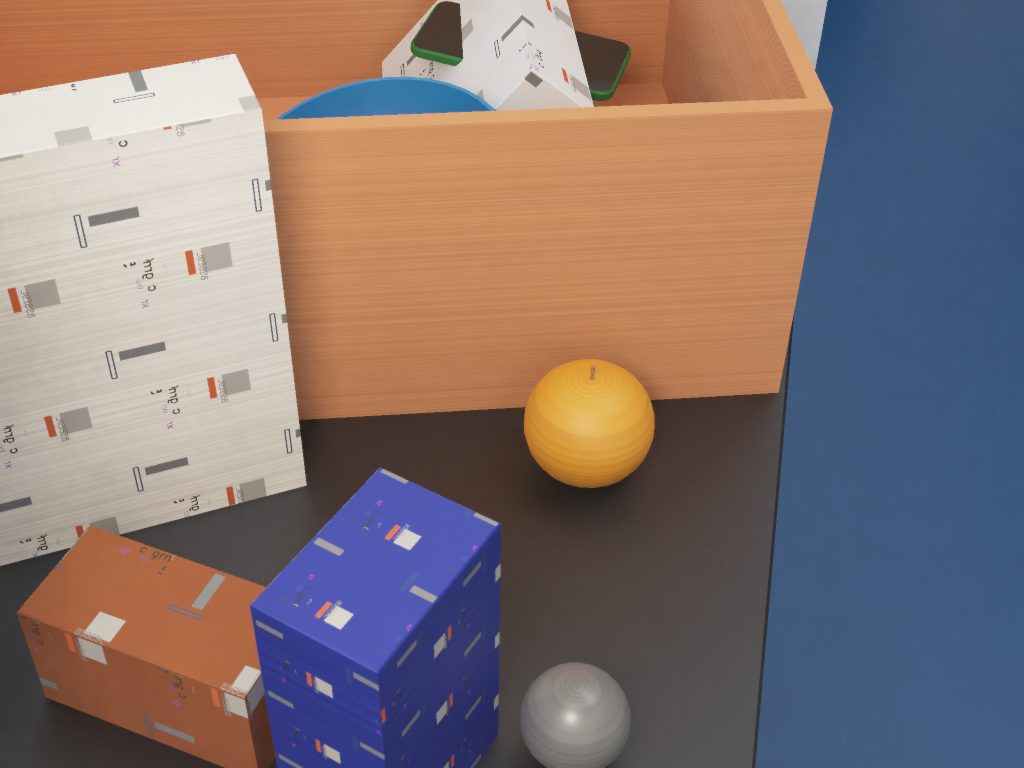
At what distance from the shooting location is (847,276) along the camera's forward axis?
2.110 m

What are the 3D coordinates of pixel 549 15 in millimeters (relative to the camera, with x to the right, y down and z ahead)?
(27, -270, 1065)

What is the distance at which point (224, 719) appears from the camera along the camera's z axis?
0.720 meters

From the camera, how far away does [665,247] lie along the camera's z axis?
0.876 meters

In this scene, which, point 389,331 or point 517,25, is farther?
point 517,25

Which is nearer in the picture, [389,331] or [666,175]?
[666,175]

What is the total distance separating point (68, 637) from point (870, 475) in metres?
1.279

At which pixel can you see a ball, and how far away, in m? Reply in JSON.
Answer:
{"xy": [575, 717], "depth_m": 0.718}

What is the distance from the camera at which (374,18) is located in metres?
1.182

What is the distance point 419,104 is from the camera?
100.8 cm

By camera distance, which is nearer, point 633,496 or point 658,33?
point 633,496

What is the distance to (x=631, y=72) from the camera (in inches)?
48.80

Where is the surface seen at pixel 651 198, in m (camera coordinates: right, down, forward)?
(0.082, -0.109, 0.850)

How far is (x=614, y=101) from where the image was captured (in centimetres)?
122.6

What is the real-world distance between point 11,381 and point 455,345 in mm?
272

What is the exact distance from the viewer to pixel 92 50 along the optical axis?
1177 mm

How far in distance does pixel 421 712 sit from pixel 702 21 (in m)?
0.624

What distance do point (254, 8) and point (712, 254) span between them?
0.487 metres
